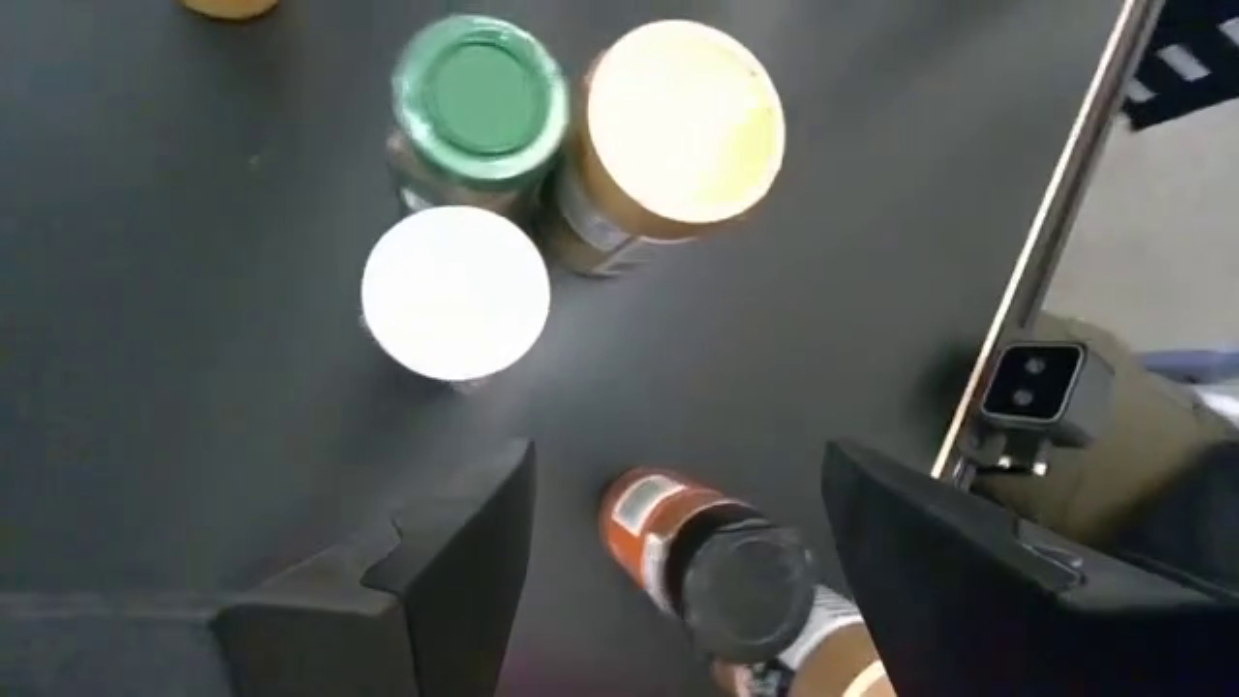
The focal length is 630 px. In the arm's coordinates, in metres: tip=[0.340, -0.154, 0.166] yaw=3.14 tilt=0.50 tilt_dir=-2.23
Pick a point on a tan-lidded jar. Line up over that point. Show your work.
Tan-lidded jar: pixel (672, 155)
Spot straight below the gripper: (525, 414)
Offset right in the image ≈ 0.023 m
Offset up in the image ≈ 0.078 m
Image right, in the arm's axes = (cos(yaw), sin(yaw)) = (cos(3.14), sin(3.14)) = (-1.000, 0.002)
Image up, in the arm's axes = (-sin(yaw), cos(yaw)) = (-0.002, -1.000)
Move = offset right × image right + offset up × image up = 0.023 × (-1.000, 0.002) + 0.078 × (-0.002, -1.000) = (-0.023, -0.078) m
Target = tip + move = (0.340, -0.154) + (-0.023, -0.078) = (0.317, -0.232) m
Length of the move = √((-0.023)² + (-0.078)²) = 0.081 m
Already lined up (within 0.02 m)? 0.081 ≥ 0.02, so no
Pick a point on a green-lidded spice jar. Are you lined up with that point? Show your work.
Green-lidded spice jar: pixel (479, 86)
Spot straight below the gripper: (525, 414)
Offset right in the image ≈ -0.030 m
Offset up in the image ≈ 0.092 m
Image right, in the arm's axes = (cos(yaw), sin(yaw)) = (cos(3.14), sin(3.14)) = (-1.000, 0.002)
Image up, in the arm's axes = (-sin(yaw), cos(yaw)) = (-0.002, -1.000)
Move = offset right × image right + offset up × image up = -0.030 × (-1.000, 0.002) + 0.092 × (-0.002, -1.000) = (0.030, -0.092) m
Target = tip + move = (0.340, -0.154) + (0.030, -0.092) = (0.370, -0.246) m
Length of the move = √(0.030² + (-0.092)²) = 0.097 m
Lined up (within 0.02 m)? 0.097 ≥ 0.02, so no
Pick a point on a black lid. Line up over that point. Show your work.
Black lid: pixel (750, 579)
Spot straight below the gripper: (525, 414)
Offset right in the image ≈ 0.049 m
Offset up in the image ≈ -0.044 m
Image right, in the arm's axes = (cos(yaw), sin(yaw)) = (cos(3.14), sin(3.14)) = (-1.000, 0.002)
Image up, in the arm's axes = (-sin(yaw), cos(yaw)) = (-0.002, -1.000)
Move = offset right × image right + offset up × image up = 0.049 × (-1.000, 0.002) + (-0.044) × (-0.002, -1.000) = (-0.049, 0.044) m
Target = tip + move = (0.340, -0.154) + (-0.049, 0.044) = (0.291, -0.110) m
Length of the move = √((-0.049)² + 0.044²) = 0.066 m
Already lined up (within 0.02 m)? 0.066 ≥ 0.02, so no
